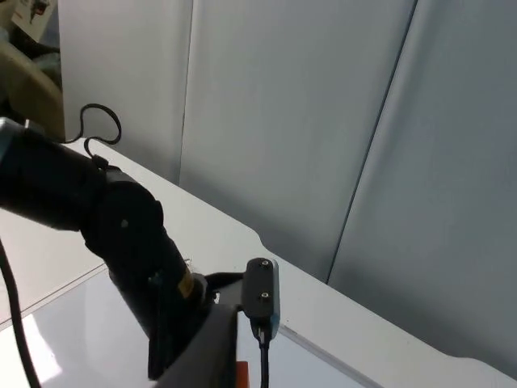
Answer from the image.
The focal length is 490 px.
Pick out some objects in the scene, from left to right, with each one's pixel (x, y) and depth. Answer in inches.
beige chair: [29, 91]; 70.8 in
grey metal cabinet: [130, 57]; 39.7 in
grey metal cabinet: [284, 98]; 32.2 in
grey metal cabinet: [428, 245]; 29.8 in

